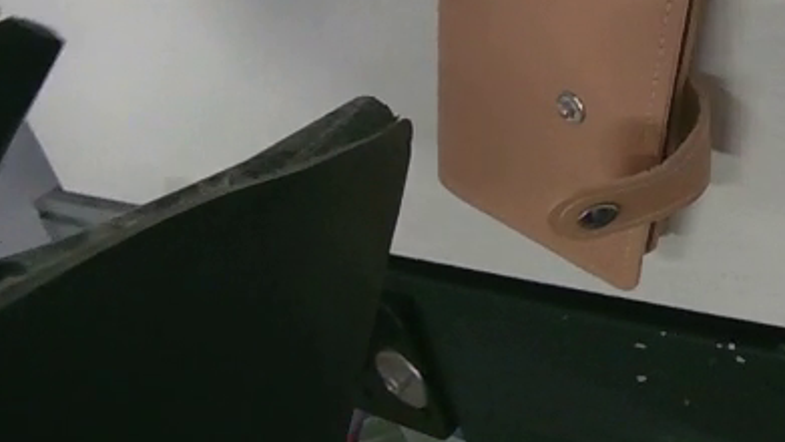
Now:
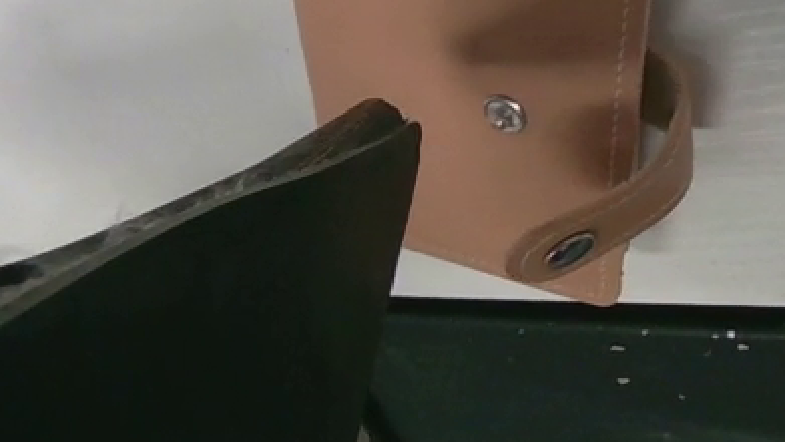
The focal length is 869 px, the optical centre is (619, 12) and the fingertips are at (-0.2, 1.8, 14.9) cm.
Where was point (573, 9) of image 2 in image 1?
[628, 34]
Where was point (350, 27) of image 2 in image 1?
[473, 24]
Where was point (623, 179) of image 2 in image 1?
[647, 169]
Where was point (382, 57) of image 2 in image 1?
[490, 50]
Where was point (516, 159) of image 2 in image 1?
[572, 143]
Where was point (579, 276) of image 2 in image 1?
[605, 244]
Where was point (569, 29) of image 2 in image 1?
[623, 49]
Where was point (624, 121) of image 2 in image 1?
[655, 124]
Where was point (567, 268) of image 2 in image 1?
[595, 231]
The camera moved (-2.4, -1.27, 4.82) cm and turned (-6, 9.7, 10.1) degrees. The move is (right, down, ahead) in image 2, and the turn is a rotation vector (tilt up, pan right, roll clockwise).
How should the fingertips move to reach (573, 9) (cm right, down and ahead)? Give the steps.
In image 1: (628, 34)
Lens distortion: small
With the camera's turn undone = (628, 34) rotated by (6, -9.7, -10.1) degrees = (476, -46)
Parallax in x = 476 - 573 = -97 px
Pixels from centre = 476 - 619 = -143 px
Depth = (focal length * move right - pixels from centre * move ahead) / parallax = (869 * (-2.4) - (-143) * 4.82) / (-97) = (-2085.6 - (-689.26)) / (-97) = -1396.34 / (-97) = 14.4 cm
Right of the camera = (x - centre x) * depth / focal length = (573 - 619) * 14.4 / 869 = -0.8 cm
Down from the camera = (y - centre y) * depth / focal length = (9 - 12) * 14.4 / 869 = 0.0 cm
Offset = (right, down, depth) - fingertips = (-0.8, 0.0, 14.4) - (-0.2, 1.8, 14.9) = (-0.6, -1.8, -0.5) cm
Is that point where the fingertips would close? maybe
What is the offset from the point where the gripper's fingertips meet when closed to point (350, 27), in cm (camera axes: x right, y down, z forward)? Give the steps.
In image 1: (473, 24)
Lens distortion: small
With the camera's turn undone = (473, 24) rotated by (6, -9.7, -10.1) degrees = (312, -28)
Parallax in y = -28 - 27 = -55 px
Pixels from centre = -28 - 12 = -40 px
Depth = (focal length * move down - pixels from centre * move ahead) / parallax = (869 * (-1.27) - (-40) * 4.82) / (-55) = (-1103.63 - (-192.8)) / (-55) = -910.83 / (-55) = 16.6 cm
Right of the camera = (x - centre x) * depth / focal length = (350 - 619) * 16.6 / 869 = -5.1 cm
Down from the camera = (y - centre y) * depth / focal length = (27 - 12) * 16.6 / 869 = 0.3 cm
Offset = (right, down, depth) - fingertips = (-5.1, 0.3, 16.6) - (-0.2, 1.8, 14.9) = (-4.9, -1.5, 1.7) cm
Is that point where the fingertips would close? no
